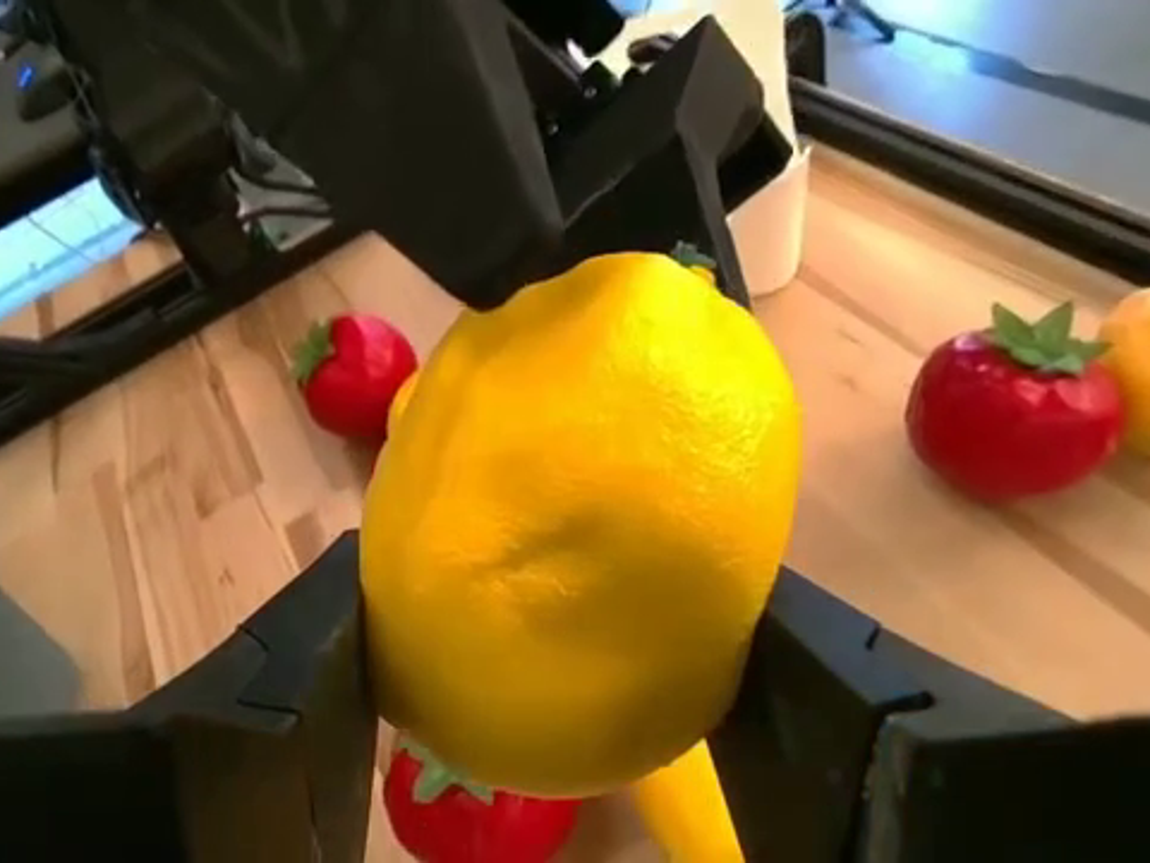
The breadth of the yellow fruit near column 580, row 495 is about 4.3 centimetres.
